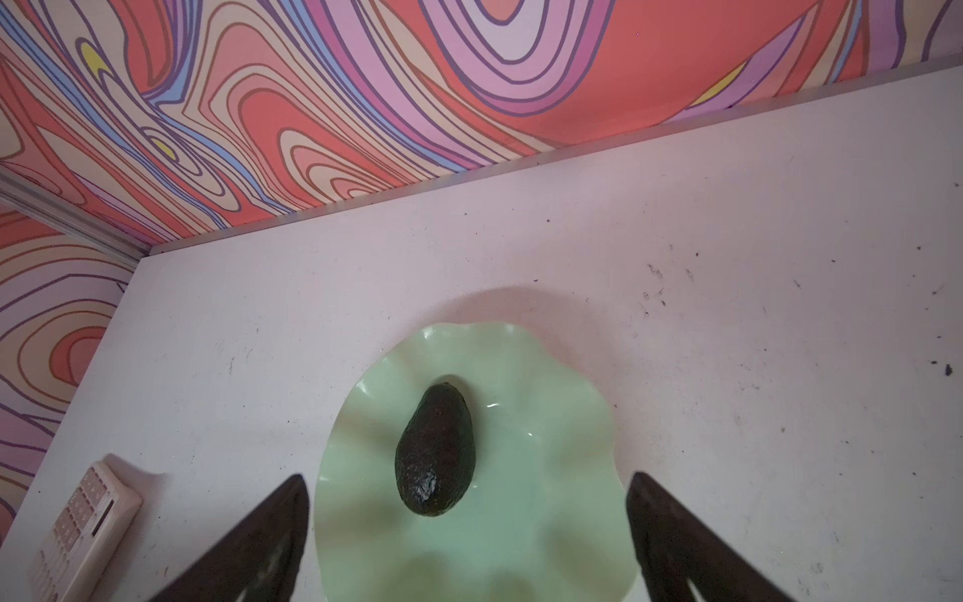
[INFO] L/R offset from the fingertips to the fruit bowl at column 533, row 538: 5 cm right
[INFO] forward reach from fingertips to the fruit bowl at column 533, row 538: 9 cm
